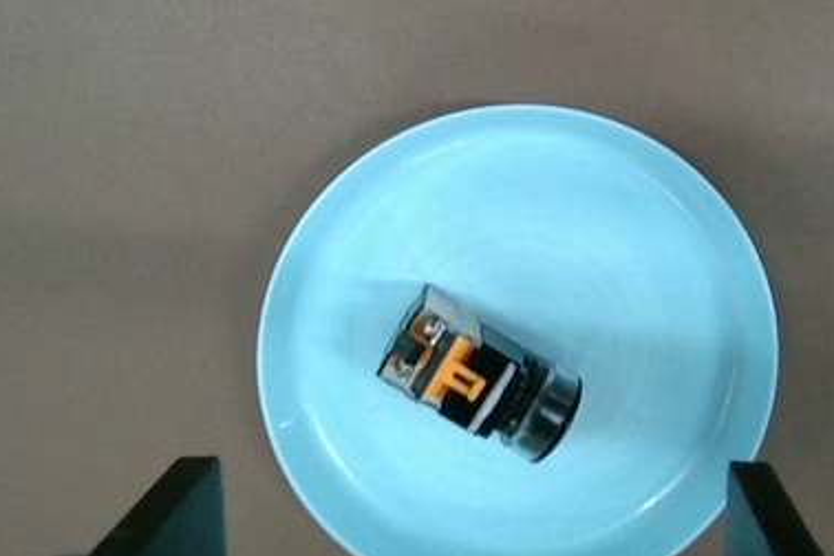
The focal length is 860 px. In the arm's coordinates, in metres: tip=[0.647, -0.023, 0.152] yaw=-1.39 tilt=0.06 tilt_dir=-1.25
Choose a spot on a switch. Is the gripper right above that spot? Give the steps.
Switch: pixel (477, 376)
Spot straight below the gripper: (476, 339)
Gap right in the picture ≈ 0.001 m
Gap up in the picture ≈ -0.012 m
Picture right, in the arm's axes = (cos(yaw), sin(yaw)) = (cos(-1.39), sin(-1.39)) = (0.180, -0.984)
Picture up, in the arm's axes = (-sin(yaw), cos(yaw)) = (0.984, 0.180)
Move = gap right × picture right + gap up × picture up = 0.001 × (0.180, -0.984) + (-0.012) × (0.984, 0.180) = (-0.012, -0.003) m
Goal = tip + move = (0.647, -0.023) + (-0.012, -0.003) = (0.635, -0.026) m
Length of the move = √((-0.012)² + (-0.003)²) = 0.012 m
Lined up (within 0.02 m)? 0.012 < 0.02, so yes
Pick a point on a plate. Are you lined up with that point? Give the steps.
Plate: pixel (587, 219)
Spot straight below the gripper: (476, 339)
Gap right in the picture ≈ 0.041 m
Gap up in the picture ≈ 0.036 m
Picture right, in the arm's axes = (cos(yaw), sin(yaw)) = (cos(-1.39), sin(-1.39)) = (0.180, -0.984)
Picture up, in the arm's axes = (-sin(yaw), cos(yaw)) = (0.984, 0.180)
Move = gap right × picture right + gap up × picture up = 0.041 × (0.180, -0.984) + 0.036 × (0.984, 0.180) = (0.043, -0.034) m
Goal = tip + move = (0.647, -0.023) + (0.043, -0.034) = (0.690, -0.057) m
Length of the move = √(0.043² + (-0.034)²) = 0.055 m
Lined up (within 0.02 m)? 0.055 ≥ 0.02, so no
